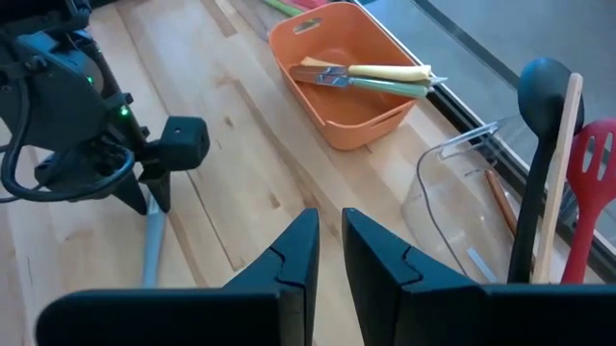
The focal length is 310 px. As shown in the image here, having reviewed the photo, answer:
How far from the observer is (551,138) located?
319 mm

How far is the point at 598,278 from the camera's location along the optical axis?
1.173 feet

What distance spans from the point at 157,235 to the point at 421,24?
1.934 m

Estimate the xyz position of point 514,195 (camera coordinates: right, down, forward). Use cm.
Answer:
(26.7, 2.9, 40.2)

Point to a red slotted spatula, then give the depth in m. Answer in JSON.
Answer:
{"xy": [589, 163], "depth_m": 0.311}

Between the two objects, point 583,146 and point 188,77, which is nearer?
point 583,146

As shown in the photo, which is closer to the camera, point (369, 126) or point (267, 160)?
point (369, 126)

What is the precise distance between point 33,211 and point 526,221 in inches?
23.32

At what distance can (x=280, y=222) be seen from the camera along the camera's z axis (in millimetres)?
394

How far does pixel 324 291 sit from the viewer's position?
35.6 centimetres

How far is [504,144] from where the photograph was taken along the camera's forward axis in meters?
0.417

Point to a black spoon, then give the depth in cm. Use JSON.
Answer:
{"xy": [539, 115], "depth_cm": 32.1}

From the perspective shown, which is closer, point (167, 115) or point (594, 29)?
point (167, 115)

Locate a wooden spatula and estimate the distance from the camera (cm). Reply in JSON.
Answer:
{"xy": [558, 173], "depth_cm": 30.4}

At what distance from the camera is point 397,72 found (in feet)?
1.294

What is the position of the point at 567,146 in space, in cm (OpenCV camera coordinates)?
(25.6, -2.6, 30.6)

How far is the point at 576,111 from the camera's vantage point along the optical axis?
310 millimetres

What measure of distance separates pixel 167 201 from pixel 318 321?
0.227m

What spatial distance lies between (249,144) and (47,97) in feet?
0.810

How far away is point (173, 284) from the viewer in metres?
0.362
